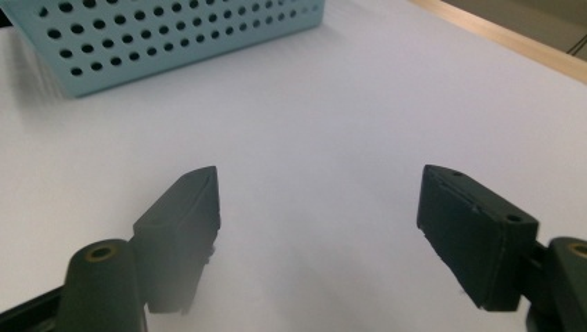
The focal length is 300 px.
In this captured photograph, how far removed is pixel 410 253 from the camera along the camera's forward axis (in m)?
0.17

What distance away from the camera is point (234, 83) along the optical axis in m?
0.27

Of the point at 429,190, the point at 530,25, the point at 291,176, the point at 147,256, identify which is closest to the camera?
the point at 147,256

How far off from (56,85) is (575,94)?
471mm

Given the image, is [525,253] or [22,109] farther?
[22,109]

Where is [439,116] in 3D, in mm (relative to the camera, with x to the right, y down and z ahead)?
(123, -41, 252)

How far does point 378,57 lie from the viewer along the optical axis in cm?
31.0

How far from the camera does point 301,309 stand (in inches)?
6.02

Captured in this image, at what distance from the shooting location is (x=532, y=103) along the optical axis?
0.874 feet

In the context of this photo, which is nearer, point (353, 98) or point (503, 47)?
point (353, 98)

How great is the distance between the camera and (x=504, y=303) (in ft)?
0.23

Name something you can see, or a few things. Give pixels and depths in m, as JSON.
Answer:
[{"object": "table", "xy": [332, 116], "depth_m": 0.249}]

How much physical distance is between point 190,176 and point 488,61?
33.8 centimetres

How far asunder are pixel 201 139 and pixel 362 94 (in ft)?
0.47

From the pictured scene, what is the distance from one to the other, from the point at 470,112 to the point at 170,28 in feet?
0.87

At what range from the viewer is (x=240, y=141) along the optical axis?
228 millimetres

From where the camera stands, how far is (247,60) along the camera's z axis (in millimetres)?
300

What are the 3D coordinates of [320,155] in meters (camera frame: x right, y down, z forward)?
(0.020, -0.007, 0.221)
